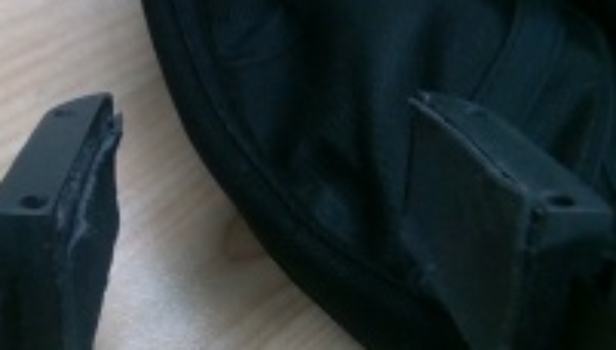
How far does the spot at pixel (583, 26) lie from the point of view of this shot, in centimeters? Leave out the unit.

17.8

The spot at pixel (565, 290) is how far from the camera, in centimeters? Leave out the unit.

7.8

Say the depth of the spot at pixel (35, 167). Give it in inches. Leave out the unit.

3.0

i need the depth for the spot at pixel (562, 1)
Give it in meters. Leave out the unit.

0.181

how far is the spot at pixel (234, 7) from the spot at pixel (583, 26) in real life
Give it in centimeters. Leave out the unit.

8.8

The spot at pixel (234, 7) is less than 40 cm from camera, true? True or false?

True

